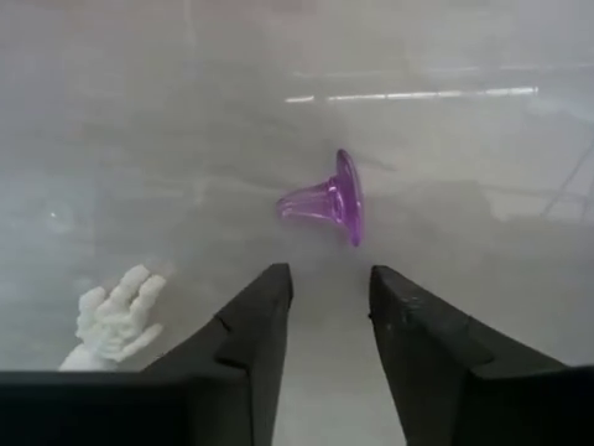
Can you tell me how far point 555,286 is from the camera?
0.111 metres

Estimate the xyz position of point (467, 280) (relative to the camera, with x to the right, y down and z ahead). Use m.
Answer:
(0.047, 0.016, 0.110)

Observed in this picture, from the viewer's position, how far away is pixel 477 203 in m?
0.106

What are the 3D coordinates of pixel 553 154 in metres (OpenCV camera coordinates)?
(0.068, -0.018, 0.105)

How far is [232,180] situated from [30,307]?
0.209ft

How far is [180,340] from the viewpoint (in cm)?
10.9

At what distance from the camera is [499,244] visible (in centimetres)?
10.8

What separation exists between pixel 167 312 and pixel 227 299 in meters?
0.016

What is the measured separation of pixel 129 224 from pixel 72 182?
0.057 ft

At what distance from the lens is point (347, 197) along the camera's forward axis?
105mm

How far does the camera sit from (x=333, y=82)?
10.0 centimetres

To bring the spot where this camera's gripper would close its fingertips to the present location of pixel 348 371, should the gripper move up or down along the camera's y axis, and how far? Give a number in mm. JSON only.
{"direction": "down", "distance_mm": 23}

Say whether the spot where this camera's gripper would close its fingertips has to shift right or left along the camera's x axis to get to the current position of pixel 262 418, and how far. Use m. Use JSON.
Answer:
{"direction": "left", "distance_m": 0.017}

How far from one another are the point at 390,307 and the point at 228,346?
4.1 centimetres

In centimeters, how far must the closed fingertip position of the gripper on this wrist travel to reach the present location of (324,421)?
4.0

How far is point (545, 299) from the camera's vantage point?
111 millimetres

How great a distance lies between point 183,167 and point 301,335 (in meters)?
0.054

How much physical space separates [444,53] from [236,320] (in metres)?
0.081

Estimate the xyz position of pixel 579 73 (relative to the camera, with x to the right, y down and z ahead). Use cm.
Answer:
(7.3, -3.8, 10.2)

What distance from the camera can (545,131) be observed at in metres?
0.104

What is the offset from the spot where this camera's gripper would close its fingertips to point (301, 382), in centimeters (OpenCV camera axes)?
(-1.0, 2.7, 0.4)

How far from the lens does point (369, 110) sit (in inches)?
3.98
